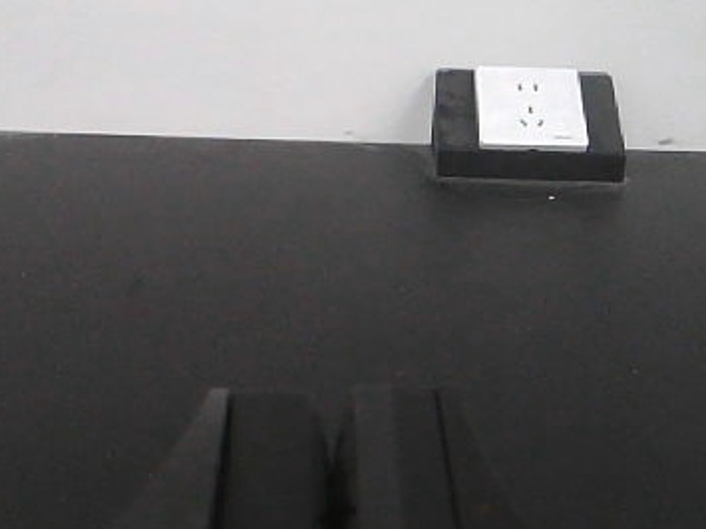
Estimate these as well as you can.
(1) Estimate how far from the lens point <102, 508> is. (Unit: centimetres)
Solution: 40
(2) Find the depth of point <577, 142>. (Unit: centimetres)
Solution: 76
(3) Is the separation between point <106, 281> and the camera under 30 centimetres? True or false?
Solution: false
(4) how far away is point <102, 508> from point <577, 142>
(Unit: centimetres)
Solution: 50
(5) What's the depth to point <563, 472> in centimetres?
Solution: 43
